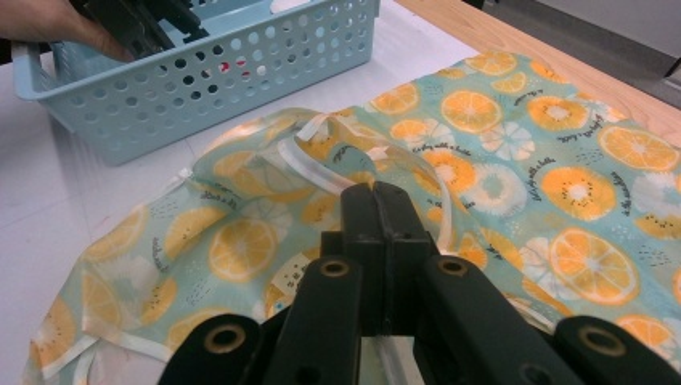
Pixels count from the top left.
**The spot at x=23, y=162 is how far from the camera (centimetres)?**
31 cm

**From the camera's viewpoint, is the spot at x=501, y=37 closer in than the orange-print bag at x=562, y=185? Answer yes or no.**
no

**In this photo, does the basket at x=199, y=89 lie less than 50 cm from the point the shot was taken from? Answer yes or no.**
yes

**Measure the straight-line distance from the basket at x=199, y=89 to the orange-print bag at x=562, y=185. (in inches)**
11 in

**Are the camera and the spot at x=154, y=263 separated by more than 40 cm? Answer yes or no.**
no

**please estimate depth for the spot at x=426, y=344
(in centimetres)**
7 cm

